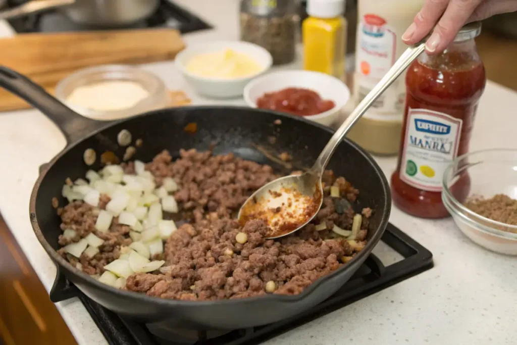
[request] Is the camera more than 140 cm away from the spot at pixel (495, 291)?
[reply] No.
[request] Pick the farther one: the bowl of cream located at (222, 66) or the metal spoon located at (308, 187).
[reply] bowl of cream
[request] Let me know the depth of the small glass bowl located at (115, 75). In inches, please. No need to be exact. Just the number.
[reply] 36
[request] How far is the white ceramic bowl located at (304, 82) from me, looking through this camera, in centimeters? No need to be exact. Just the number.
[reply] 88
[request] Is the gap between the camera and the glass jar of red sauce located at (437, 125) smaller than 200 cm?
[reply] Yes.
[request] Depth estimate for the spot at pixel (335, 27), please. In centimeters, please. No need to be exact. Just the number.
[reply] 85
